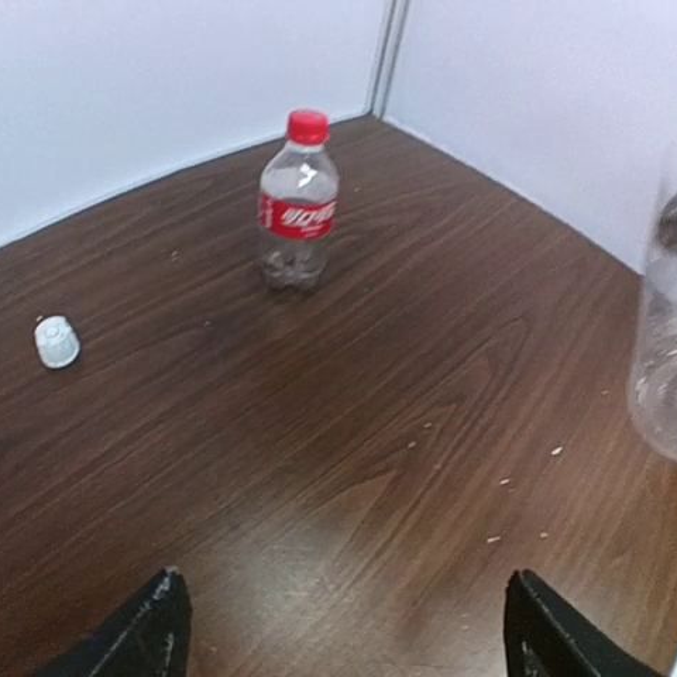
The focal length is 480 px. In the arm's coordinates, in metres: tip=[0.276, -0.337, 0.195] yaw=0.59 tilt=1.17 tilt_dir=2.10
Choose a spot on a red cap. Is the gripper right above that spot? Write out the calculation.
Red cap: pixel (309, 126)
Spot straight below the gripper: (298, 664)
Offset right in the picture ≈ -0.024 m (measured parallel to the ground, though from here the point appears right of the landing spot)
Offset up in the picture ≈ 0.304 m
Picture right, in the arm's axes = (cos(yaw), sin(yaw)) = (cos(0.59), sin(0.59)) = (0.831, 0.556)
Picture up, in the arm's axes = (-sin(yaw), cos(yaw)) = (-0.556, 0.831)
Move = offset right × picture right + offset up × picture up = -0.024 × (0.831, 0.556) + 0.304 × (-0.556, 0.831) = (-0.189, 0.239) m
Goal = tip + move = (0.276, -0.337) + (-0.189, 0.239) = (0.087, -0.098) m
Length of the move = √((-0.189)² + 0.239²) = 0.305 m
Lined up (within 0.02 m)? 0.305 ≥ 0.02, so no
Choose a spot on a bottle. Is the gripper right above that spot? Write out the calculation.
Bottle: pixel (299, 182)
Spot straight below the gripper: (298, 664)
Offset right in the picture ≈ -0.027 m
Offset up in the picture ≈ 0.297 m
Picture right, in the arm's axes = (cos(yaw), sin(yaw)) = (cos(0.59), sin(0.59)) = (0.831, 0.556)
Picture up, in the arm's axes = (-sin(yaw), cos(yaw)) = (-0.556, 0.831)
Move = offset right × picture right + offset up × picture up = -0.027 × (0.831, 0.556) + 0.297 × (-0.556, 0.831) = (-0.188, 0.232) m
Goal = tip + move = (0.276, -0.337) + (-0.188, 0.232) = (0.088, -0.105) m
Length of the move = √((-0.188)² + 0.232²) = 0.299 m
Lined up (within 0.02 m)? 0.299 ≥ 0.02, so no
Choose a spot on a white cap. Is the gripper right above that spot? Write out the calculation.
White cap: pixel (55, 337)
Spot straight below the gripper: (298, 664)
Offset right in the picture ≈ -0.203 m
Offset up in the picture ≈ 0.198 m
Picture right, in the arm's axes = (cos(yaw), sin(yaw)) = (cos(0.59), sin(0.59)) = (0.831, 0.556)
Picture up, in the arm's axes = (-sin(yaw), cos(yaw)) = (-0.556, 0.831)
Move = offset right × picture right + offset up × picture up = -0.203 × (0.831, 0.556) + 0.198 × (-0.556, 0.831) = (-0.279, 0.052) m
Goal = tip + move = (0.276, -0.337) + (-0.279, 0.052) = (-0.003, -0.285) m
Length of the move = √((-0.279)² + 0.052²) = 0.284 m
Lined up (within 0.02 m)? 0.284 ≥ 0.02, so no
